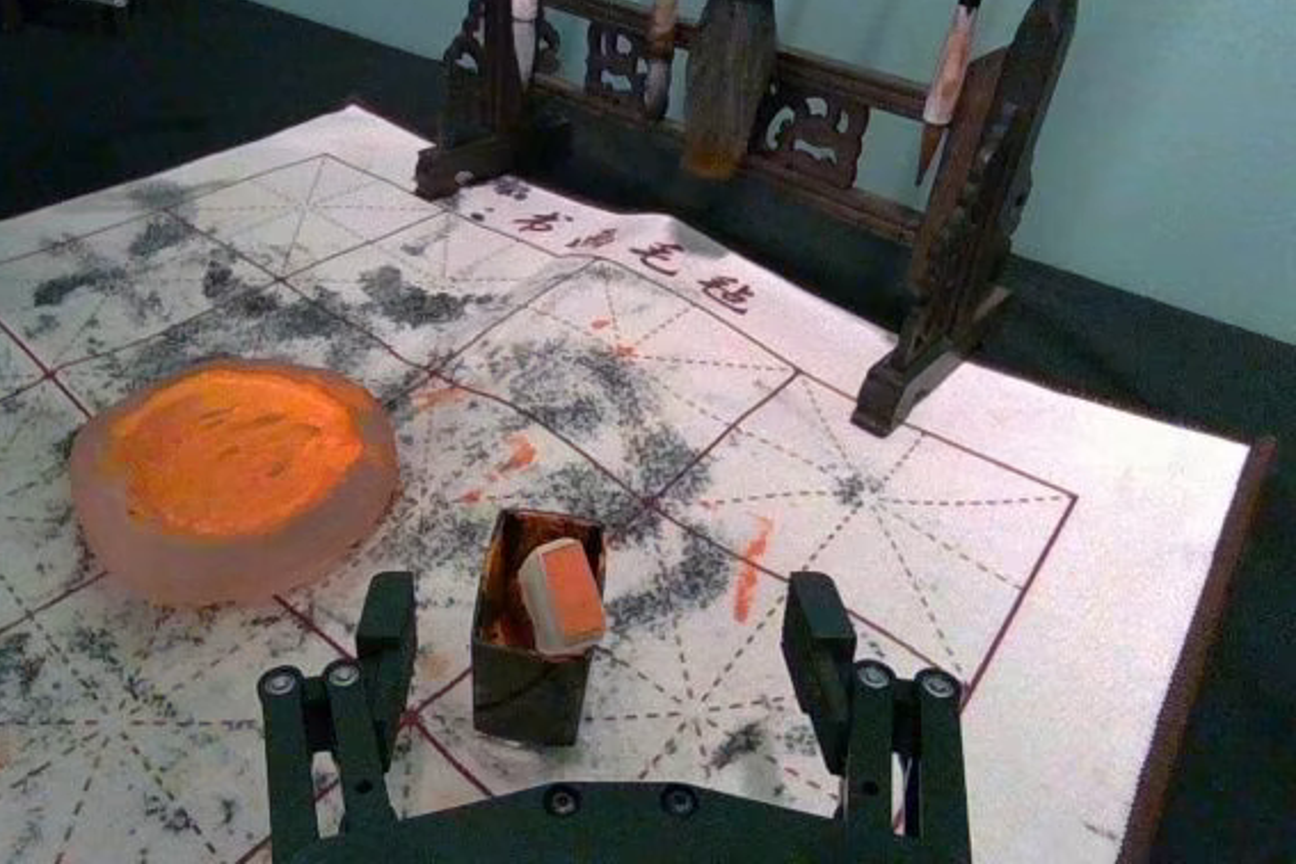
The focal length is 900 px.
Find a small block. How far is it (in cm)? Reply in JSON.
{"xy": [568, 593], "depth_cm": 17.4}
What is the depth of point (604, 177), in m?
0.482
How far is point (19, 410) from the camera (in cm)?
31.0
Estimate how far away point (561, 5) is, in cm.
41.2
